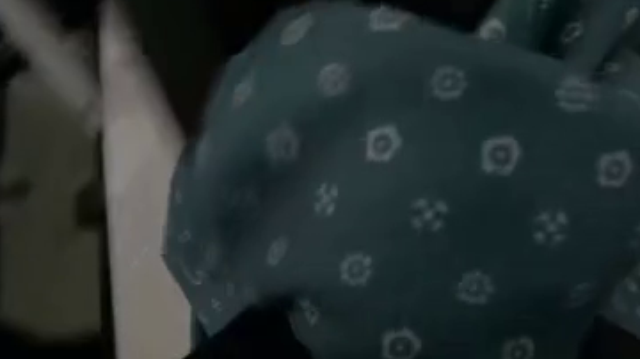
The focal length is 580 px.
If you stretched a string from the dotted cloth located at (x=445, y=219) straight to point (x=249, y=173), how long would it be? 27 millimeters.
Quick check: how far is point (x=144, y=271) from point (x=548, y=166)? 332 millimeters.
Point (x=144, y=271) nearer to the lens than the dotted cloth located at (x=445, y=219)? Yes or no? No.
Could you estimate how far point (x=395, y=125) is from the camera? 69 millimeters.
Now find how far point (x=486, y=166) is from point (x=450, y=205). 6 millimeters.
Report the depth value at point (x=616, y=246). 68 millimeters.
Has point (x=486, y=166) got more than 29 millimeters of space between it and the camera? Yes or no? Yes.
